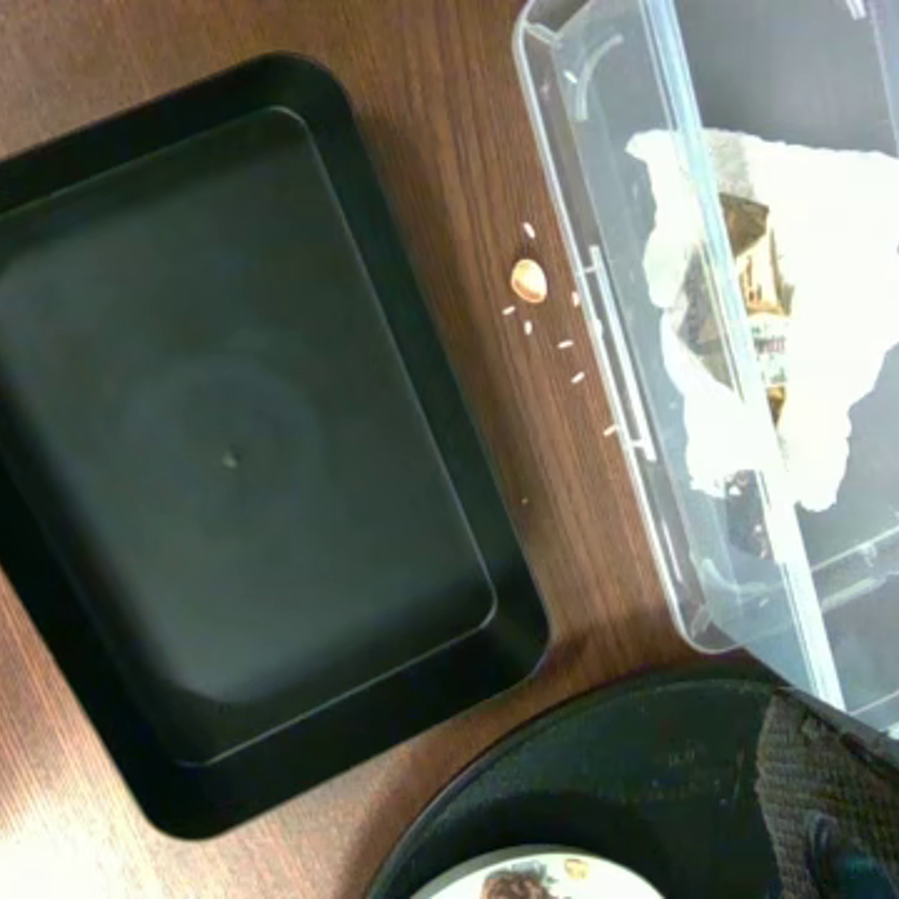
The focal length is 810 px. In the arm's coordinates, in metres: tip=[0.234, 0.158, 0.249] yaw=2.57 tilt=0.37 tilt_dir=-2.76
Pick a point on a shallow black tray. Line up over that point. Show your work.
Shallow black tray: at (138, 303)
Going straight down, the gripper lands at: (240, 435)
Offset right in the picture ≈ -0.040 m
Offset up in the picture ≈ 0.055 m
Picture right, in the arm's axes = (cos(yaw), sin(yaw)) = (cos(2.57), sin(2.57)) = (-0.841, 0.541)
Picture up, in the arm's axes = (-sin(yaw), cos(yaw)) = (-0.541, -0.841)
Move = offset right · picture right + offset up · picture up = -0.040 · (-0.841, 0.541) + 0.055 · (-0.541, -0.841) = (0.004, -0.068) m
New position = tip + move = (0.234, 0.158) + (0.004, -0.068) = (0.238, 0.090) m
Distance to move = √(0.004² + (-0.068)²) = 0.068 m
Lined up to begin with (within 0.02 m)? 0.068 ≥ 0.02, so no
